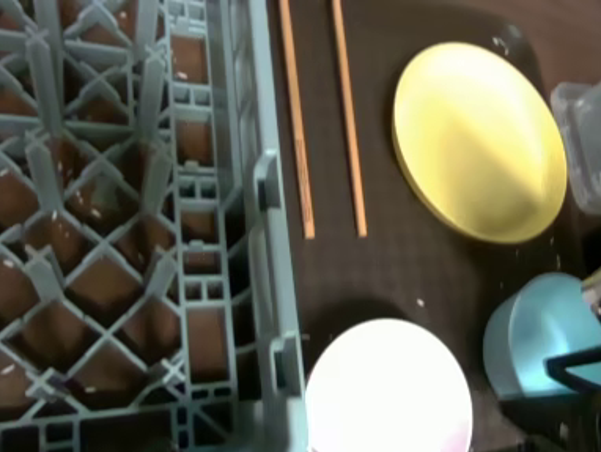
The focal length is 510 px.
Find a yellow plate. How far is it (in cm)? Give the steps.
Pixel: (474, 126)
Edge pixels: (414, 59), (542, 229)
Span in the image = sqrt((542 - 414)^2 + (229 - 59)^2) = 213 px
Real span ≈ 18.4 cm
Distance = focal length * real span / span in the image = 510 * 18.4 / 213 = 44.1 cm
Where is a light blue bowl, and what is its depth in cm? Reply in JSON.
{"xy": [545, 325], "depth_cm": 37.1}
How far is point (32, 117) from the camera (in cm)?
30.3
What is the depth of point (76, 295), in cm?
29.7
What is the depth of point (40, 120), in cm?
29.9
